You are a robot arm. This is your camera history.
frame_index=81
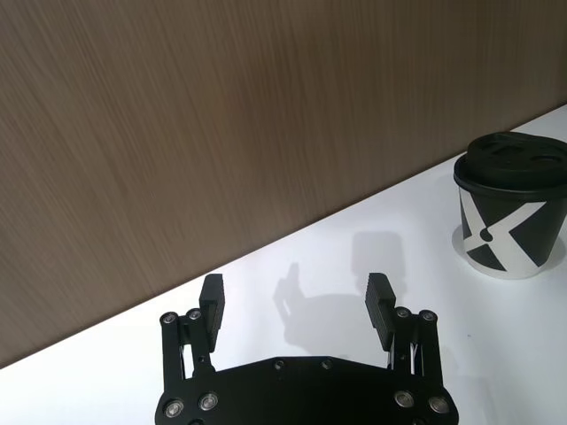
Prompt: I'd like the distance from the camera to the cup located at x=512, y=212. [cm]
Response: 25.9 centimeters.

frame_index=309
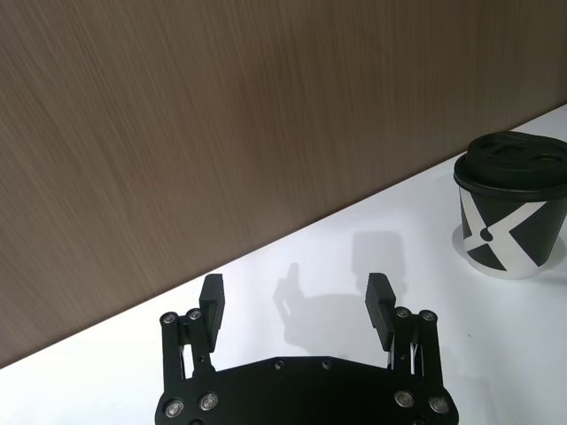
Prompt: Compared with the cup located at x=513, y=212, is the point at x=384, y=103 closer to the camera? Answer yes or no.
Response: No.

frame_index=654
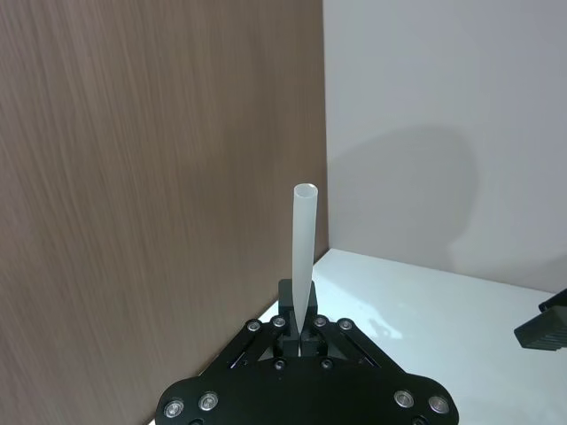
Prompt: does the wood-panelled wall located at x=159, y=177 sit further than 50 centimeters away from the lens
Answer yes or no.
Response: No.

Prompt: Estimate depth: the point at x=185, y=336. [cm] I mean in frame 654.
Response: 42.2 centimeters.

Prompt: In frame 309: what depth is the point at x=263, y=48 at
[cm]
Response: 33.3 centimeters.

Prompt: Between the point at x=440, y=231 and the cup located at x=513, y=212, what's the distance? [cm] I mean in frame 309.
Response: 11.3 centimeters.

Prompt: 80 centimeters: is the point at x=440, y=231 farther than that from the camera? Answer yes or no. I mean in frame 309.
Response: No.

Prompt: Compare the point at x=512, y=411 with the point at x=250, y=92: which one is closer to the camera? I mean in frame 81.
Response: The point at x=512, y=411.

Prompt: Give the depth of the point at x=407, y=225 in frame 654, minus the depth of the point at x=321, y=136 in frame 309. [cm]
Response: 25.4 centimeters.

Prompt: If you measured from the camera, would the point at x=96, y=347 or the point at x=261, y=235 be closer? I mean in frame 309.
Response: The point at x=96, y=347.

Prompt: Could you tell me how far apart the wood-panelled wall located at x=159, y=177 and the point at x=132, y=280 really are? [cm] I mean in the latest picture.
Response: 10.5 centimeters.

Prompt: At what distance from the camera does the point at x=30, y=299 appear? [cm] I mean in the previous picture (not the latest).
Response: 33.7 centimeters.

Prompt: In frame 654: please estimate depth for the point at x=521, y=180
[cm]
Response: 53.3 centimeters.

